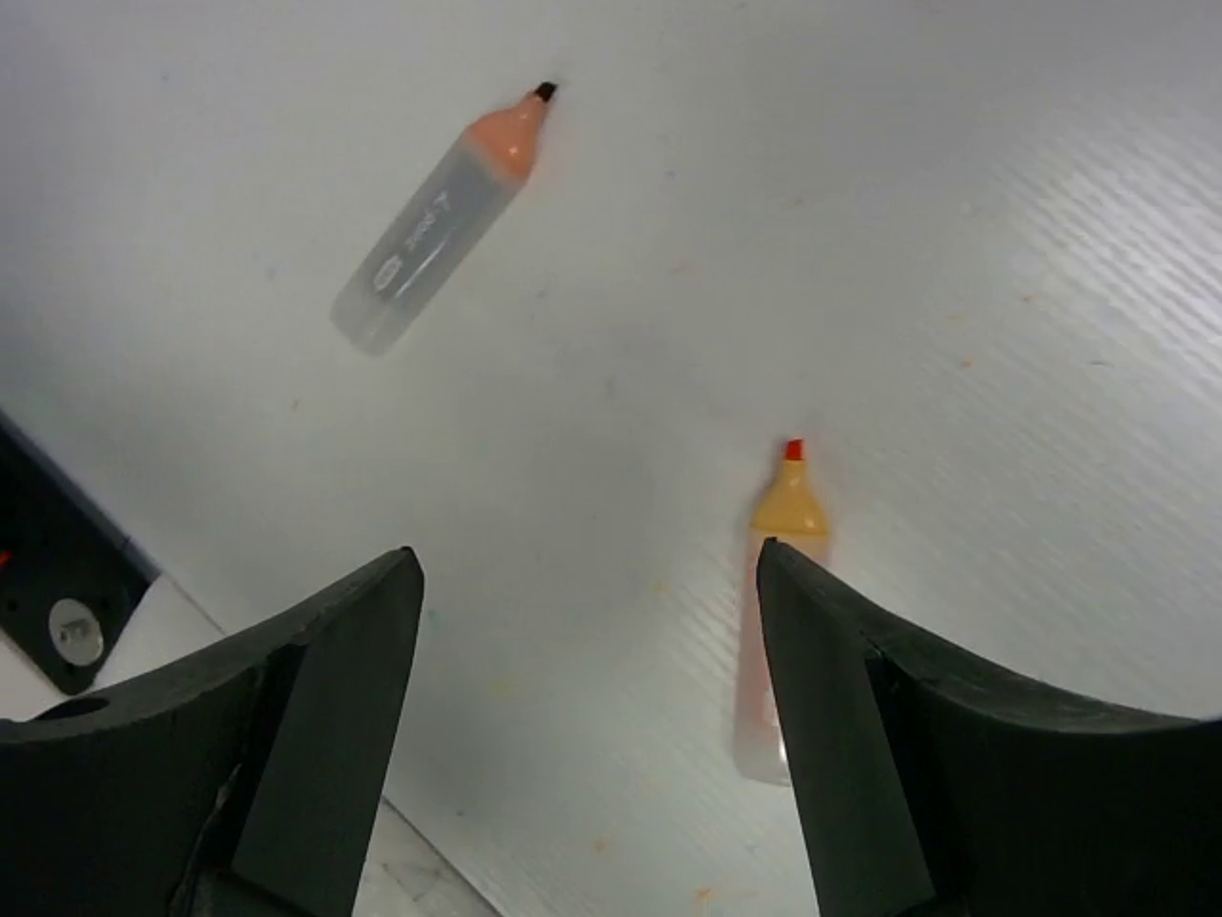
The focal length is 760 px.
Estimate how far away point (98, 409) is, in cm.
29.8
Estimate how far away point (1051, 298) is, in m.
0.192
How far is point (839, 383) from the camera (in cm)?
21.1
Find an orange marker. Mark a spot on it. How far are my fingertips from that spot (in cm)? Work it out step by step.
Where the fingertips would meet: at (588, 562), depth: about 14.9 cm
Orange marker: at (485, 167), depth: about 23.1 cm
Ahead = object depth - fingertip depth = 23.1 - 14.9 = 8.2 cm
Right of the fingertips: about -3.4 cm
Down from the fingertips: about -11.0 cm
Straight-line distance = sqrt(ahead^2 + right^2 + down^2) = sqrt(8.2^2 + (-3.4)^2 + (-11.0)^2) = 14.1 cm
